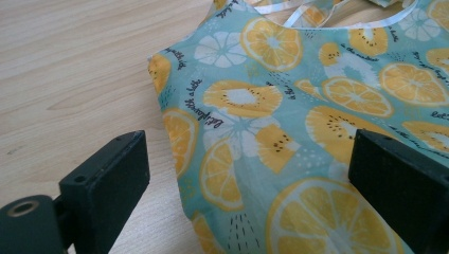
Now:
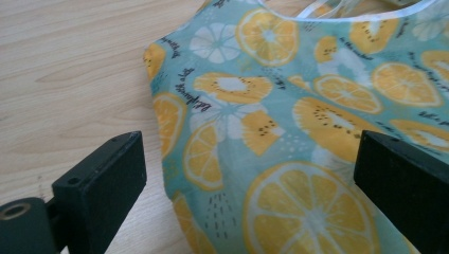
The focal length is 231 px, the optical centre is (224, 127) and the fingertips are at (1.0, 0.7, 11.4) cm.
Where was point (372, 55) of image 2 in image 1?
[377, 57]
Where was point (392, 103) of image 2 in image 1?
[402, 103]
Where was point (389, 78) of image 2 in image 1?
[397, 79]
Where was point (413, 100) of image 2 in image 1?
[423, 99]
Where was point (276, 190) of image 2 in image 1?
[298, 209]
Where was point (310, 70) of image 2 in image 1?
[317, 73]
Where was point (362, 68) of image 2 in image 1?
[369, 69]
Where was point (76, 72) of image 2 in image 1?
[86, 98]
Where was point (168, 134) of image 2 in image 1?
[182, 152]
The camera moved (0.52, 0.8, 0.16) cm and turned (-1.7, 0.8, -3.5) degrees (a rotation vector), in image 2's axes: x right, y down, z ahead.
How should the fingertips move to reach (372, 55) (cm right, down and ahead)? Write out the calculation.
Match in image 1: (377, 57)
Lens distortion: small
Without the rotation = (377, 57) rotated by (1.7, -0.8, 3.5) degrees = (378, 60)
Parallax in x = 378 - 372 = 6 px, too small to triangulate
Estimated depth ≈ 19.6 cm
Right of the camera ≈ 12.7 cm
Down from the camera ≈ -6.2 cm
Offset = (right, down, depth) - fingertips = (12.7, -6.2, 19.6) - (1.0, 0.7, 11.4) = (11.7, -6.9, 8.2) cm
Is that point where the fingertips would close? no
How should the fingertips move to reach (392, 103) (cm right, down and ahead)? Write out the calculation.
Match in image 1: (402, 103)
Lens distortion: small
Without the rotation = (402, 103) rotated by (1.7, -0.8, 3.5) degrees = (399, 107)
Parallax in x = 399 - 392 = 7 px, too small to triangulate
Estimated depth ≈ 16.9 cm
Right of the camera = (x - centre x) * depth / focal length = (392 - 224) * 16.9 / 231 = 12.3 cm
Down from the camera = (y - centre y) * depth / focal length = (103 - 127) * 16.9 / 231 = -1.8 cm
Offset = (right, down, depth) - fingertips = (12.3, -1.8, 16.9) - (1.0, 0.7, 11.4) = (11.3, -2.5, 5.5) cm
Is that point where the fingertips would close? no
